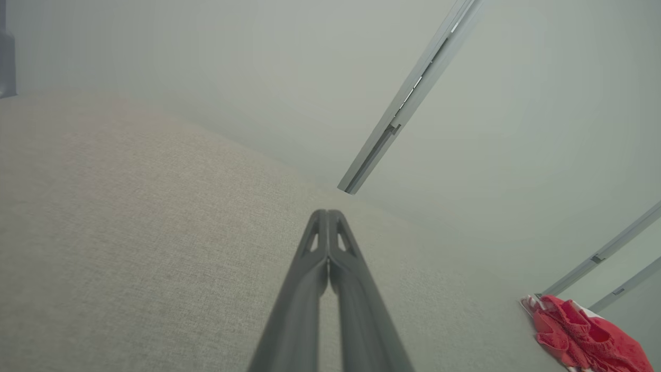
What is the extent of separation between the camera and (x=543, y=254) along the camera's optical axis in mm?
989

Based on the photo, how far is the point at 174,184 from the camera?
0.923ft

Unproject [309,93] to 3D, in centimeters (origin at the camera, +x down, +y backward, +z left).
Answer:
(-24.4, -68.8, 5.7)

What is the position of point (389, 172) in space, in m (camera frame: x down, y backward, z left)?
(-0.042, -0.819, -0.185)

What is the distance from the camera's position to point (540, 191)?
2.776ft

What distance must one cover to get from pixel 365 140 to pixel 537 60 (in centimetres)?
49.5

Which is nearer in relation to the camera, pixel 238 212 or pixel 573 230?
pixel 238 212

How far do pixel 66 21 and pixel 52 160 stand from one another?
0.637m

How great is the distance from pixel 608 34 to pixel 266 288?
989 mm

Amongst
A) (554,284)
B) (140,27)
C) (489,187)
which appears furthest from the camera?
(554,284)

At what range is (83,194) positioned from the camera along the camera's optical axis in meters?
0.218

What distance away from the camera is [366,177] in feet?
2.724

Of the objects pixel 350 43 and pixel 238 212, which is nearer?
pixel 238 212

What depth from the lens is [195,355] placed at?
6.73 inches

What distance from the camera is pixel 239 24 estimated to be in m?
0.599

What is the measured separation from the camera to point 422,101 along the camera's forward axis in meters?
0.711

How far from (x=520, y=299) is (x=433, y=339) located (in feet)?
1.137

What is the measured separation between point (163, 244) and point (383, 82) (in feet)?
2.049

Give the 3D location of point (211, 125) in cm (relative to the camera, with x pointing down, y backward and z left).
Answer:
(-16.9, -72.8, 33.4)

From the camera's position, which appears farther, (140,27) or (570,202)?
(570,202)

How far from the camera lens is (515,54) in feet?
2.121

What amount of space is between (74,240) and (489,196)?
3.243 feet

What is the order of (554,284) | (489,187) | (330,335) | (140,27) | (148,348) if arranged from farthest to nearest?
(554,284)
(489,187)
(140,27)
(330,335)
(148,348)
